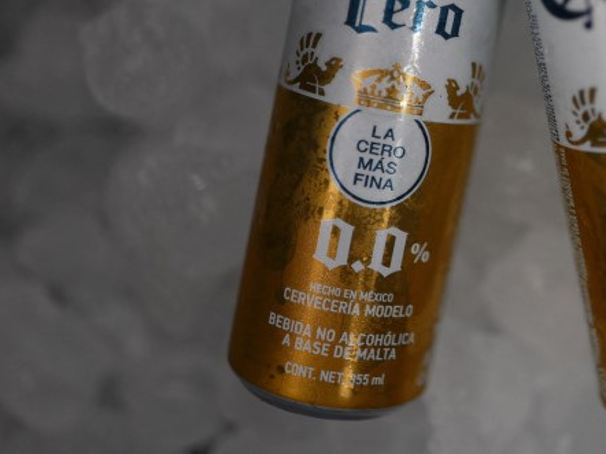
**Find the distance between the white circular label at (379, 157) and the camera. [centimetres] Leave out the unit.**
44

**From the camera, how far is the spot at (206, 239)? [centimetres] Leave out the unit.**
50

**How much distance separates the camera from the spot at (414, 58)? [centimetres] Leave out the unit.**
43

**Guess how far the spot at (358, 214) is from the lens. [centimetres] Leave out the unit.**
44

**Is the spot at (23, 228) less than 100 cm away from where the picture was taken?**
yep

